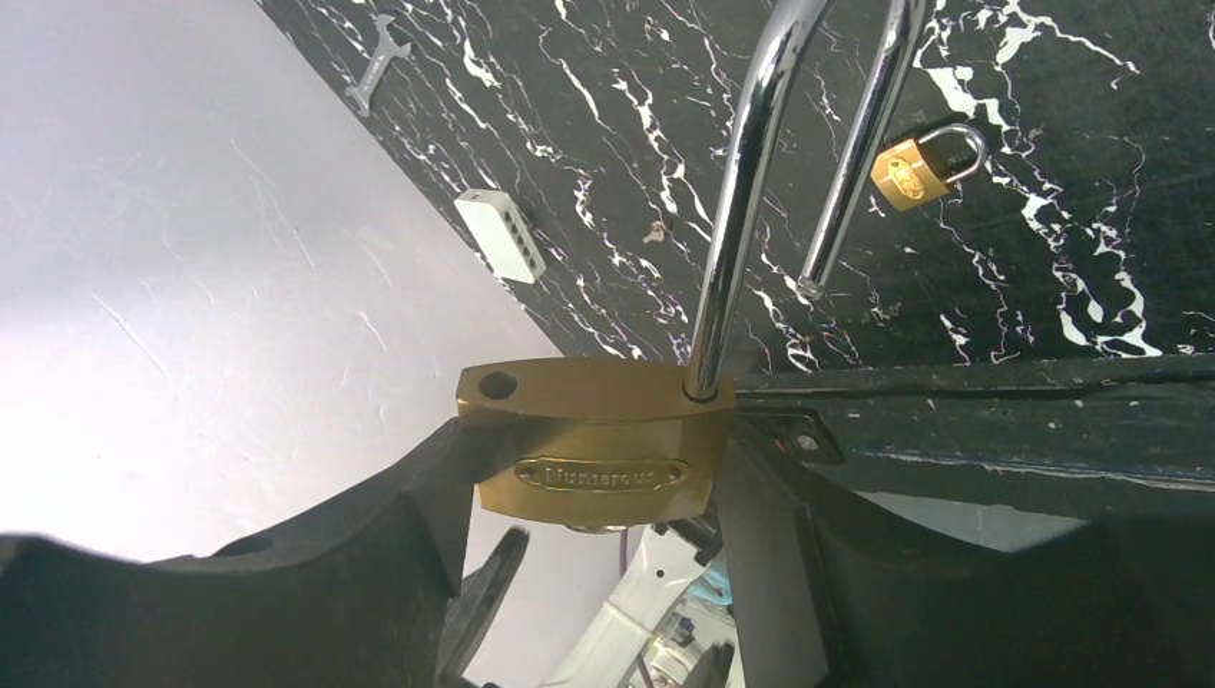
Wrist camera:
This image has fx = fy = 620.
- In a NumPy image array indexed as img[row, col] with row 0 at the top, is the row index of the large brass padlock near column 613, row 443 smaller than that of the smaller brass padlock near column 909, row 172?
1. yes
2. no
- 2
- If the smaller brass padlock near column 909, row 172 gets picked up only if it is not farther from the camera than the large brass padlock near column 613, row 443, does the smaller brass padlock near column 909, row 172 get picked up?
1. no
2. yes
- 1
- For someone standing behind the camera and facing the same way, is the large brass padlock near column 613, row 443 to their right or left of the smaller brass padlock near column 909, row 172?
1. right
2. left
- 2
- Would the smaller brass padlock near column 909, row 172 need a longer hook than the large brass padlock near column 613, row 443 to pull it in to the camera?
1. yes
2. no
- 1
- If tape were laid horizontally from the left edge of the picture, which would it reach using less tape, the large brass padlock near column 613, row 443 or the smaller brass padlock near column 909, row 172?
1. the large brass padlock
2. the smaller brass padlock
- 1
